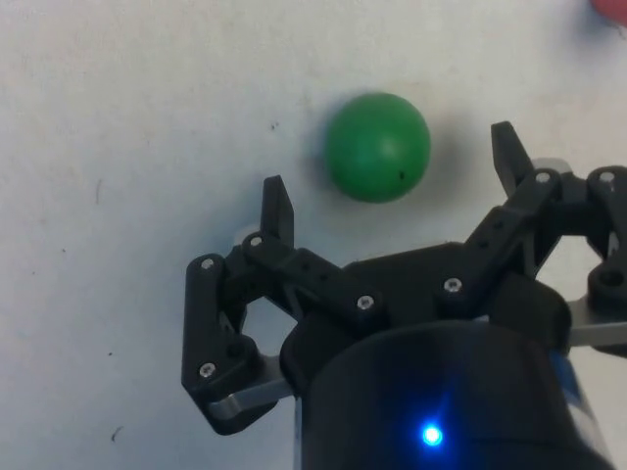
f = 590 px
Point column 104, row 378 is 0.0 centimetres above the table.
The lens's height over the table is 23.1 centimetres.
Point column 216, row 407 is 13.5 centimetres above the table.
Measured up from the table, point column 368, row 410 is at 16.4 centimetres.
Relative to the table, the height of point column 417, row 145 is 3.5 centimetres.
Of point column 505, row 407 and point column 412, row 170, point column 505, row 407 is higher.
